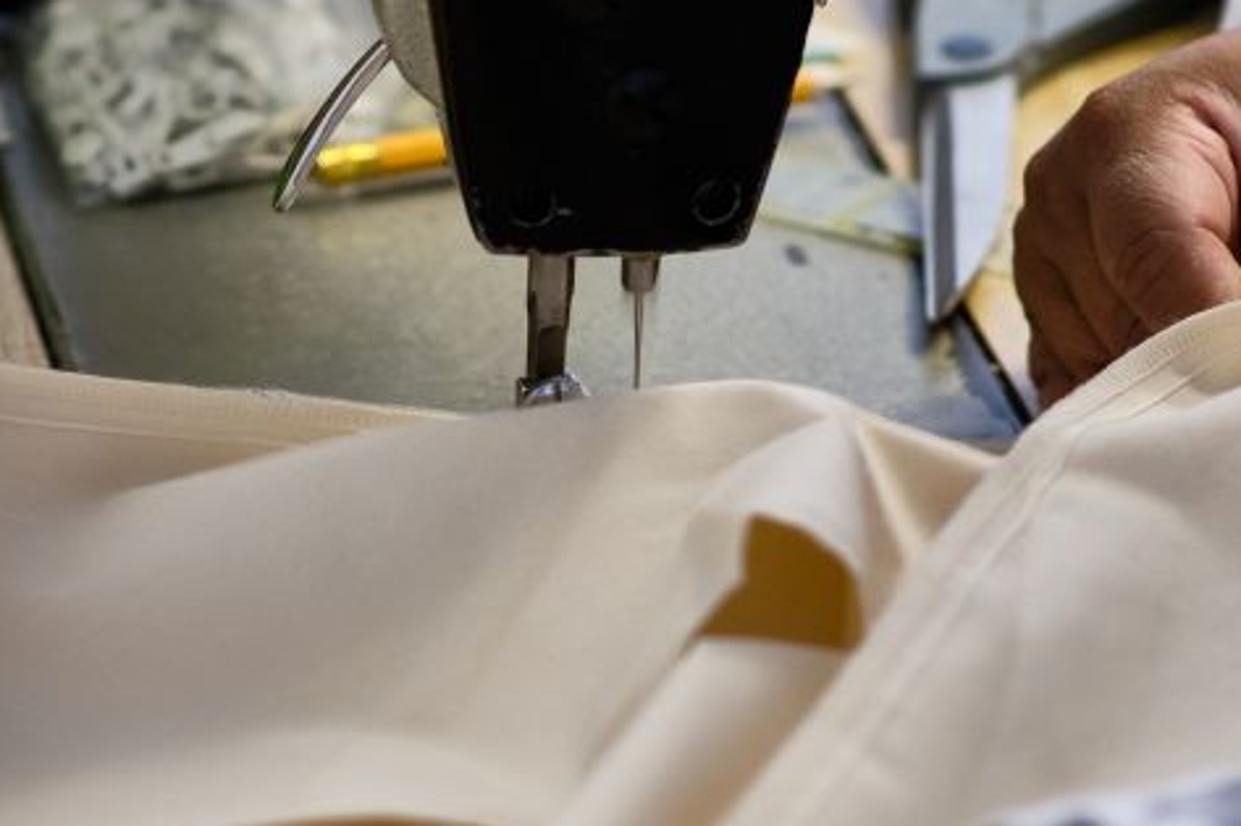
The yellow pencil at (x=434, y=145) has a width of 0.007 m.
